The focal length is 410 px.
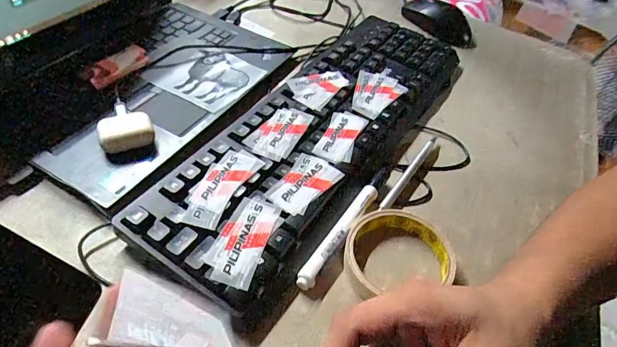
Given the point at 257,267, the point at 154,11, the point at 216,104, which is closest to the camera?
the point at 257,267

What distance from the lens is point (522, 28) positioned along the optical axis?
1861mm

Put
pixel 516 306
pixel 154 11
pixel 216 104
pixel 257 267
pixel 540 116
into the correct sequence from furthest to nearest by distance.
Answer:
pixel 154 11
pixel 540 116
pixel 216 104
pixel 257 267
pixel 516 306

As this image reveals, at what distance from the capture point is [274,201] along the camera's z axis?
13.45 inches

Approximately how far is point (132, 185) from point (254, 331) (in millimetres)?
178

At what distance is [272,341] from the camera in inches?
11.25

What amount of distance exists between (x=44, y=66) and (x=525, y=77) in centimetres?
61.6

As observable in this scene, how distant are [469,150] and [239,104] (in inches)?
10.18

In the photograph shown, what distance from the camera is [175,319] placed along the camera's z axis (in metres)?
0.20

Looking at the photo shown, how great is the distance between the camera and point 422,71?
0.50 meters

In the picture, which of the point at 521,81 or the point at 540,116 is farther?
the point at 521,81

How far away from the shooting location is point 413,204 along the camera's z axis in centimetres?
38.7

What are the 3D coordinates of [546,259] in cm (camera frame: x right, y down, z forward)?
(15.6, 5.7, 26.9)

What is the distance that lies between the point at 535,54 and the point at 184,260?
23.42 inches

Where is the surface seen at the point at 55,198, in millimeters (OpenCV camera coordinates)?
(-226, 22, 362)

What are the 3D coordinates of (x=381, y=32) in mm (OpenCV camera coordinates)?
(98, -190, 546)

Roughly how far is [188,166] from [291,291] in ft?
0.46

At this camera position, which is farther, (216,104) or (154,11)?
(154,11)

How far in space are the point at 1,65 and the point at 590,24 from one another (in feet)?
7.31

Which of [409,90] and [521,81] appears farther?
[521,81]

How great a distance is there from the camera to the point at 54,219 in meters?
0.34

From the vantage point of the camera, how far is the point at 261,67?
508 millimetres

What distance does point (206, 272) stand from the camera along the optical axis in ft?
0.97
